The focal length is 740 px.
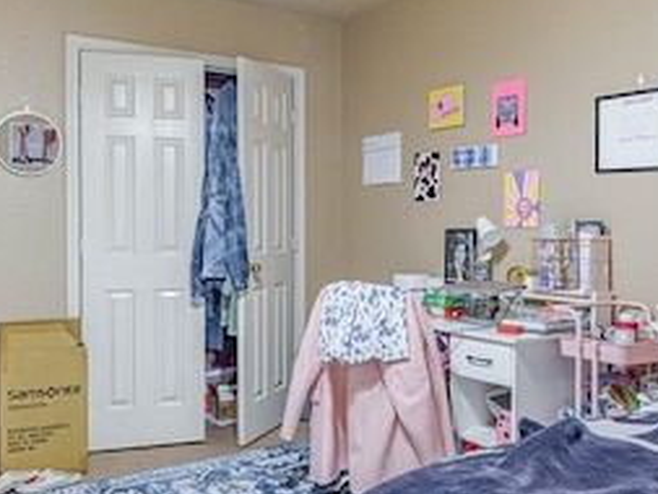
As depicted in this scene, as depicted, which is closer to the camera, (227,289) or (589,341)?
(589,341)

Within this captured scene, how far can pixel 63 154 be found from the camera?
152 inches

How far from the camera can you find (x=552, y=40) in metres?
3.19

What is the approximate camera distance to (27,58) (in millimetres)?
3752

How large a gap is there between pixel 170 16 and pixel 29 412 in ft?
7.17

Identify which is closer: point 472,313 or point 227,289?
point 472,313

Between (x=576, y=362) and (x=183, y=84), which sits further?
(x=183, y=84)

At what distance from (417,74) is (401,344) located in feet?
5.73

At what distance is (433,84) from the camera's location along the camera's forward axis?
12.8 ft

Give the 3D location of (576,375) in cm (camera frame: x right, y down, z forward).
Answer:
(94, 48, 278)

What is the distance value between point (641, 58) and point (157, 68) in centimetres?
247

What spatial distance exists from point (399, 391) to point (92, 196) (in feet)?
6.56

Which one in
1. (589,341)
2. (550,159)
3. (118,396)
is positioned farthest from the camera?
(118,396)

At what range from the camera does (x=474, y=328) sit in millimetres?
2985

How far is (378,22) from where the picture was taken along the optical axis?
4.34 m

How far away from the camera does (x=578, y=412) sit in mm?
2723

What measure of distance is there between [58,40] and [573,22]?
2511mm

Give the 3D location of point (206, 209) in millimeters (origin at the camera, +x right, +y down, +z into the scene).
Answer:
(-669, -211, 4172)

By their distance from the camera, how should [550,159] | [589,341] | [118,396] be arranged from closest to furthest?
1. [589,341]
2. [550,159]
3. [118,396]

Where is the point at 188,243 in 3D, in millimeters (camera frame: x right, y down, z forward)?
(-767, -23, 4165)

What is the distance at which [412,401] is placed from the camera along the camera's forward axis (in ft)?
9.62

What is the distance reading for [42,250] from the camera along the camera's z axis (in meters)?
3.84

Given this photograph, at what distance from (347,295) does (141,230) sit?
154 centimetres
